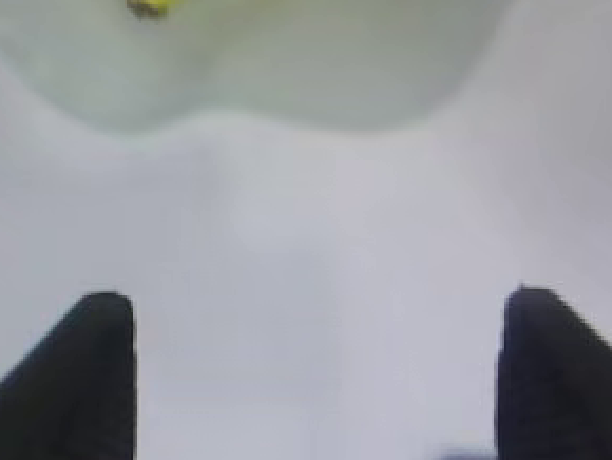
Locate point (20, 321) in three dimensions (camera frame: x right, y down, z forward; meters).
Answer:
(-0.084, 0.026, 0.310)

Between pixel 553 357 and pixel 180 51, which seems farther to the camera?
pixel 180 51

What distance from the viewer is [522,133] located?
0.26 m

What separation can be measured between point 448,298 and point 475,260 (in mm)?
12

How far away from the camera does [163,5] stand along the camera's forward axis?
250 millimetres

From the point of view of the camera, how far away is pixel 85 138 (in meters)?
0.30

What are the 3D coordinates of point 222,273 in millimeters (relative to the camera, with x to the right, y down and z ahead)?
(-23, 12, 289)

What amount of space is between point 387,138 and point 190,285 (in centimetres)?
7.0

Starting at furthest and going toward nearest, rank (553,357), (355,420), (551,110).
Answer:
1. (355,420)
2. (551,110)
3. (553,357)

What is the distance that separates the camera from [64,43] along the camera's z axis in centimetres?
29.4

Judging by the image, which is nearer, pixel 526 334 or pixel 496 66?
pixel 526 334

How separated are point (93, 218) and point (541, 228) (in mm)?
125

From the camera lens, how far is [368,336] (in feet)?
0.91

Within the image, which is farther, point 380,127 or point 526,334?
point 380,127

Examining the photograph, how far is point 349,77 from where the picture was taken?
270mm

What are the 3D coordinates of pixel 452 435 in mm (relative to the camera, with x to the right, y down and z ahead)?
(37, 52, 275)

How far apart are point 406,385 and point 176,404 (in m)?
0.07

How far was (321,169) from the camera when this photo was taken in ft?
0.90

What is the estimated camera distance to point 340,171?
10.79 inches

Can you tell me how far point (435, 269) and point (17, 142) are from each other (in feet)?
0.42

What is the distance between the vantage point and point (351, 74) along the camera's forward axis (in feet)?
0.88

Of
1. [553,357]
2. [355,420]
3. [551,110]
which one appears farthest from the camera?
[355,420]

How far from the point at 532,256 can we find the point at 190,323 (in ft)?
0.31
